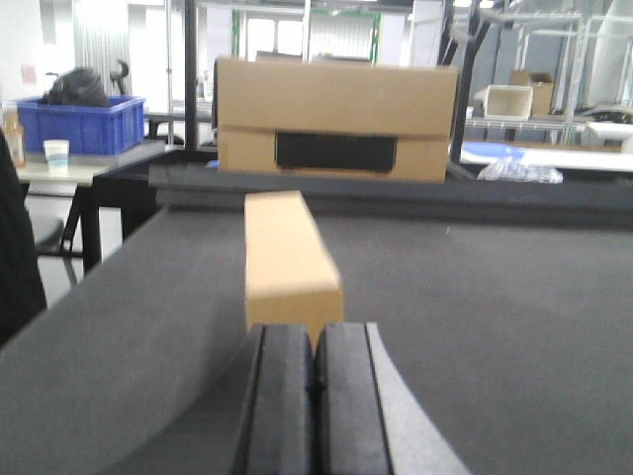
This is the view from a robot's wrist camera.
Input: In this image, is the point at (490, 436) over 80 centimeters away from the camera? Write 1 for yes and 0 for no.
Output: 0
Input: Determine the additional camera distance of the point at (418, 114) over the point at (37, 432).
Output: 60.5 centimeters
Input: Find the distance between the point at (490, 436) and the package @ (286, 260).
Output: 22.1 centimeters
Input: Which is the more faraway one, the package @ (286, 260) or the dark counter @ (515, 297)?
Output: the dark counter
Input: how far away is the dark counter @ (515, 297) from the point at (37, 432)
Output: 56.2 centimeters
Input: If you measured straight from the point at (69, 352) to the point at (418, 114) with a ruler, what would you get?
Output: 75.2 centimeters
Input: please estimate depth for the point at (69, 352)
Output: 48.0 centimeters
